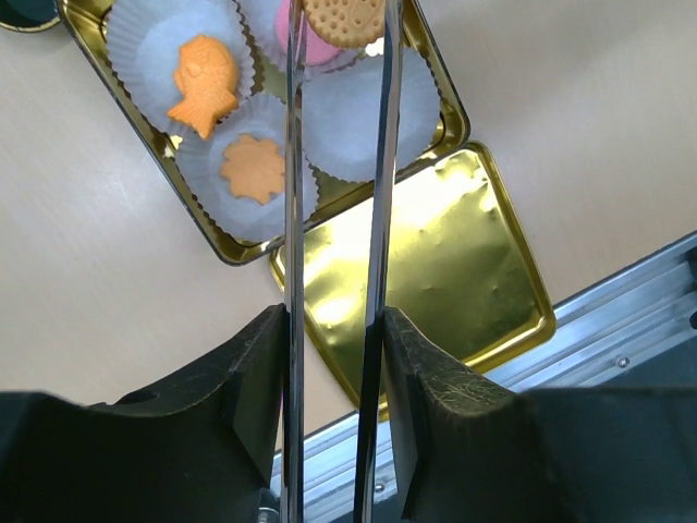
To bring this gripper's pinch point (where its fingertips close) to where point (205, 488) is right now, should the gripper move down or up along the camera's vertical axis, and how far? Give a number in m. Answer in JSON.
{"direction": "down", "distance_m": 0.019}

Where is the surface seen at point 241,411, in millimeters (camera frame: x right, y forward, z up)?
(-22, 84, -28)

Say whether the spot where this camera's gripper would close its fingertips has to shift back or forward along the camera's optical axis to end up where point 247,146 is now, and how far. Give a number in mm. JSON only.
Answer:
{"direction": "forward", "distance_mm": 124}

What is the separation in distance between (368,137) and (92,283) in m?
0.225

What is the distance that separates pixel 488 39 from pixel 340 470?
361mm

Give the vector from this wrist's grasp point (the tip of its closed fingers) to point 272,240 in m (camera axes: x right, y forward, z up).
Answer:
(-0.048, 0.141, 0.035)

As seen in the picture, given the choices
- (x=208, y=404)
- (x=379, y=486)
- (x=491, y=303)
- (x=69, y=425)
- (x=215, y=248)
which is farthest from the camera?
(x=379, y=486)

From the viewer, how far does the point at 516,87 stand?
29.5 cm

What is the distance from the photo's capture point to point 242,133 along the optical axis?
0.271 m

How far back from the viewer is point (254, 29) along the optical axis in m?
0.250

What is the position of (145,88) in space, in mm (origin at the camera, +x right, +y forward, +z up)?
(-126, 258, 109)

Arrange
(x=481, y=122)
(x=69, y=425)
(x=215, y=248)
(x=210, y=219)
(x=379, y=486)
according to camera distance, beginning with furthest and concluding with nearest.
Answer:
(x=379, y=486) > (x=481, y=122) > (x=210, y=219) > (x=215, y=248) > (x=69, y=425)

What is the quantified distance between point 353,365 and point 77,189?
9.39 inches

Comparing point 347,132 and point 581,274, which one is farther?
point 581,274

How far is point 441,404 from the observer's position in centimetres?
6.5

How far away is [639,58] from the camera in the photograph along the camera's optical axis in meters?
0.297

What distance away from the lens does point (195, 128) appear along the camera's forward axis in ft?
0.820

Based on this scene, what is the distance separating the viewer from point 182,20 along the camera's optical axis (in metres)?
0.258

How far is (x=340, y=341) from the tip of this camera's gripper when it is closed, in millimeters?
195

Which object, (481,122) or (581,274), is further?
(581,274)

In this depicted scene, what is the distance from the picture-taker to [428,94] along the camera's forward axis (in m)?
0.270

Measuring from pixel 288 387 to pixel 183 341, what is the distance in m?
0.217

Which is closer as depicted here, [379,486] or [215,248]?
[215,248]

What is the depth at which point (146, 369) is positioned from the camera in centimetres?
33.2

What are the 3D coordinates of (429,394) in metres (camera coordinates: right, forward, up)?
(0.013, 0.073, -0.022)

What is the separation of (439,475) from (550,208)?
306 millimetres

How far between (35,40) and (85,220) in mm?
113
